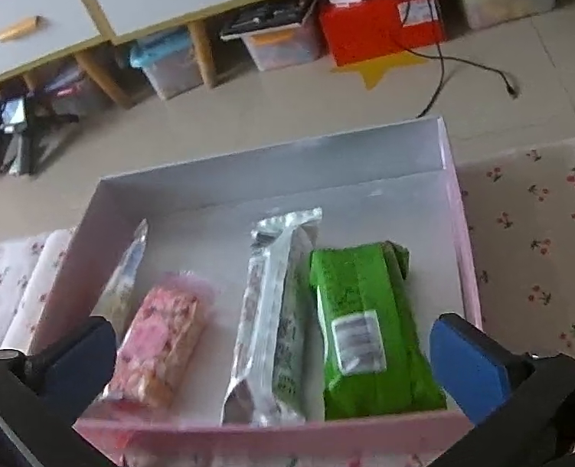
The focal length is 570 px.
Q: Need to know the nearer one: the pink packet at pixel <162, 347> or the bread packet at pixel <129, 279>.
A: The closer one is the pink packet.
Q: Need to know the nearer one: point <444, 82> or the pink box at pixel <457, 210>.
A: The closer one is the pink box at pixel <457, 210>.
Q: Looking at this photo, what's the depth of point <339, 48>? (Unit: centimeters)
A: Its depth is about 107.6 cm.
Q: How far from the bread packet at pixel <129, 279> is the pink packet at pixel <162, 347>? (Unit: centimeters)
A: My estimate is 7.5 cm.
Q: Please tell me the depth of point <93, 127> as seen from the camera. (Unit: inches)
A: It's roughly 50.9 in from the lens.
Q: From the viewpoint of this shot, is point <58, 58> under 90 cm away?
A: No
